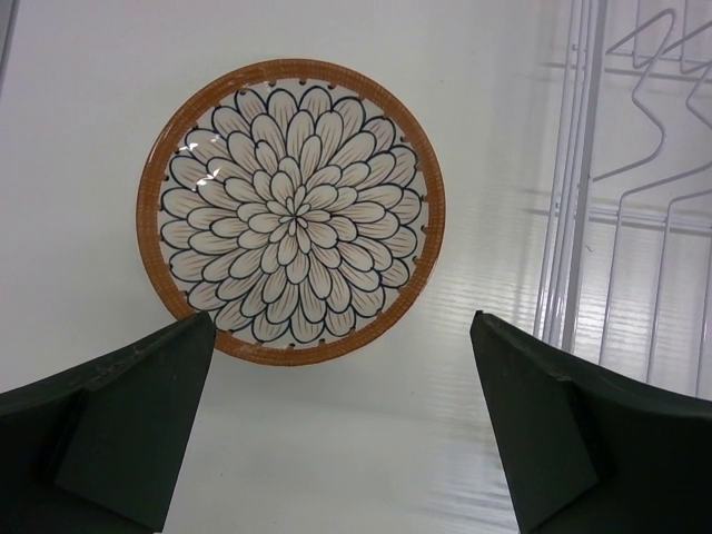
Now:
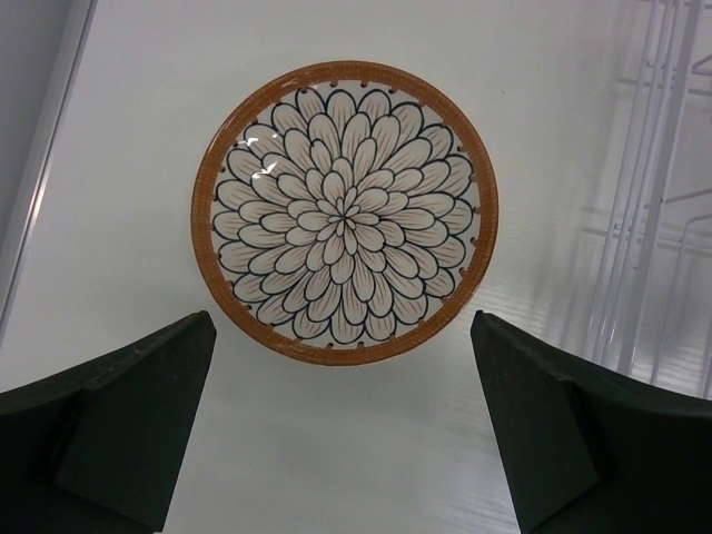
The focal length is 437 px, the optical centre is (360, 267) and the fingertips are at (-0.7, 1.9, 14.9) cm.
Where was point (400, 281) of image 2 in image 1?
[356, 275]
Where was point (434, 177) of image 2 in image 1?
[381, 169]
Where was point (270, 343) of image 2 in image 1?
[231, 349]
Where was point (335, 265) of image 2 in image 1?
[290, 265]
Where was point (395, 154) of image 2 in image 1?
[340, 149]
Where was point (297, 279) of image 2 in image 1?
[253, 283]
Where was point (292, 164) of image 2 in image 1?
[237, 167]
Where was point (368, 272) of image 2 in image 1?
[324, 268]
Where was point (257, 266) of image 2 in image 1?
[211, 273]
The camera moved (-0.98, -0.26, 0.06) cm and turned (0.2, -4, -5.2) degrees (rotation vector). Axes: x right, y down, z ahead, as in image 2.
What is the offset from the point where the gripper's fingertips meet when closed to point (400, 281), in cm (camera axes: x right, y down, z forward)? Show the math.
Match in image 1: (356, 275)
Lens distortion: small
Corrected for the turn = (356, 275) rotated by (-0.2, 4, 5.2) degrees = (386, 278)
Parallax in x = 386 - 400 = -14 px
Pixels from centre = 386 - 360 = 26 px
Depth = (focal length * move right - pixels from centre * move ahead) / parallax = (437 * (-0.98) - 26 * 0.06) / (-14) = (-428.26 - 1.56) / (-14) = -429.82 / (-14) = 30.7 cm
Right of the camera = (x - centre x) * depth / focal length = (400 - 360) * 30.7 / 437 = 2.8 cm
Down from the camera = (y - centre y) * depth / focal length = (281 - 267) * 30.7 / 437 = 1.0 cm
From the fingertips = (right, down, depth) - fingertips = (2.8, 1.0, 30.7) - (-0.7, 1.9, 14.9) = (3.5, -0.9, 15.8) cm
Between the fingers? no
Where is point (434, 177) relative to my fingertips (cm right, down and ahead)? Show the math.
Match in image 1: (381, 169)
Lens distortion: small
Corrected for the turn = (381, 169) rotated by (-0.2, 4, 5.2) degrees = (420, 174)
Parallax in x = 420 - 434 = -14 px
Pixels from centre = 420 - 360 = 60 px
Depth = (focal length * move right - pixels from centre * move ahead) / parallax = (437 * (-0.98) - 60 * 0.06) / (-14) = (-428.26 - 3.6) / (-14) = -431.86 / (-14) = 30.8 cm
Right of the camera = (x - centre x) * depth / focal length = (434 - 360) * 30.8 / 437 = 5.2 cm
Down from the camera = (y - centre y) * depth / focal length = (177 - 267) * 30.8 / 437 = -6.3 cm
From the fingertips = (right, down, depth) - fingertips = (5.2, -6.3, 30.8) - (-0.7, 1.9, 14.9) = (5.9, -8.2, 15.9) cm
Between the fingers? no
